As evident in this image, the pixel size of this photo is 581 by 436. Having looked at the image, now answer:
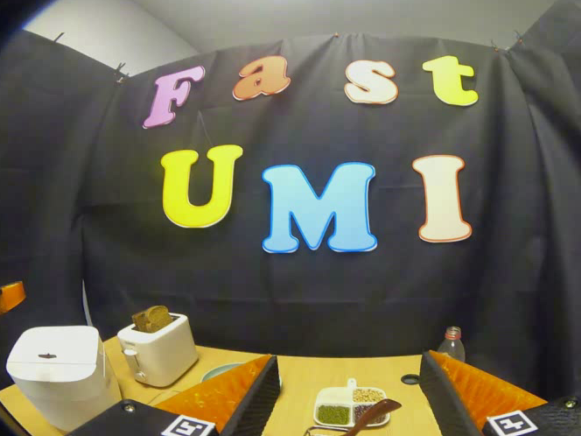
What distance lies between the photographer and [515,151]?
2.271 ft

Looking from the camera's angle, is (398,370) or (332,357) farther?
(332,357)

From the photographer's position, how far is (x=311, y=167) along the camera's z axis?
908 millimetres

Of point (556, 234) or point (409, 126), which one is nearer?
point (556, 234)

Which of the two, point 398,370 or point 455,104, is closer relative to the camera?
point 398,370

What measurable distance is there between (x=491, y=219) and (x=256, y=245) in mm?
771

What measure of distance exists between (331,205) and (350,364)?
1.836 feet

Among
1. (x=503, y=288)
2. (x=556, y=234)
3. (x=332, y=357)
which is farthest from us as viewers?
(x=332, y=357)

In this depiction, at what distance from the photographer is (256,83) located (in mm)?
994

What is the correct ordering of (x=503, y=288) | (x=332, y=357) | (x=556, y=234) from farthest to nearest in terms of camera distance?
(x=332, y=357), (x=503, y=288), (x=556, y=234)

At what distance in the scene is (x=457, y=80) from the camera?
82.4 cm

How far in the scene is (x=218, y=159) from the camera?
3.147ft

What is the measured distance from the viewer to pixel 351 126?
0.900m

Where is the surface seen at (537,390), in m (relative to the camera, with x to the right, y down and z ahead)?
(0.730, 0.604, 0.446)

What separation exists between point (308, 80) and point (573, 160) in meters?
0.970

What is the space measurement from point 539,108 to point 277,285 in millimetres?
1176

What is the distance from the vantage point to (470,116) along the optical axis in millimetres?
793

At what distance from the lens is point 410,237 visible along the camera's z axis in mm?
811

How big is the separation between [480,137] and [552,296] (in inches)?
25.27

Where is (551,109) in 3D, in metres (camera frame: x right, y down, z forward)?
(0.826, -0.454, 0.564)

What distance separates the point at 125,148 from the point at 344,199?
90.9 centimetres

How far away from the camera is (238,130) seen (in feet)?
3.185

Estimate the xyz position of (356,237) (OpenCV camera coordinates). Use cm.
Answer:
(20.2, 6.8, 84.9)
